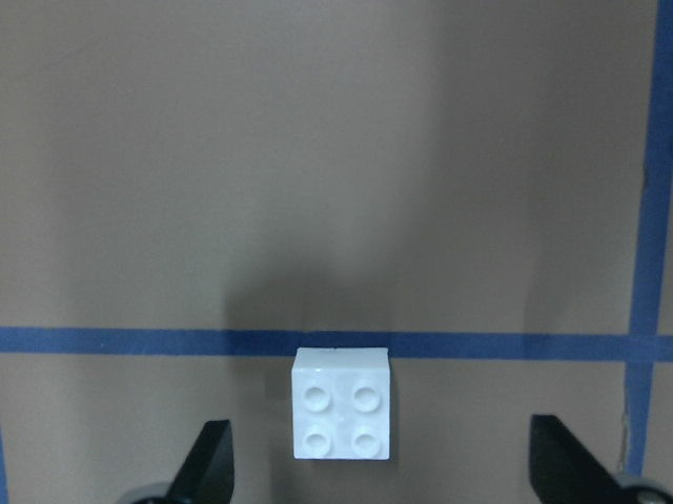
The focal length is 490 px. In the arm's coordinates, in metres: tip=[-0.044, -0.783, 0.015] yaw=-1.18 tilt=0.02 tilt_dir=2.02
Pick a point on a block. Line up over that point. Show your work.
Block: pixel (340, 383)
Spot straight below the gripper: (377, 428)
Gap right in the image: about -0.012 m
Gap up in the image: about 0.016 m
Image right, in the arm's axes = (cos(yaw), sin(yaw)) = (cos(-1.18), sin(-1.18)) = (0.381, -0.925)
Image up, in the arm's axes = (-sin(yaw), cos(yaw)) = (0.925, 0.381)
Move = gap right * image right + gap up * image up = -0.012 * (0.381, -0.925) + 0.016 * (0.925, 0.381) = (0.010, 0.017) m
Target = tip + move = (-0.044, -0.783) + (0.010, 0.017) = (-0.034, -0.766) m
Distance to move = sqrt(0.010^2 + 0.017^2) = 0.01972 m
Already lined up (within 0.02 m)? 0.01972 < 0.02, so yes
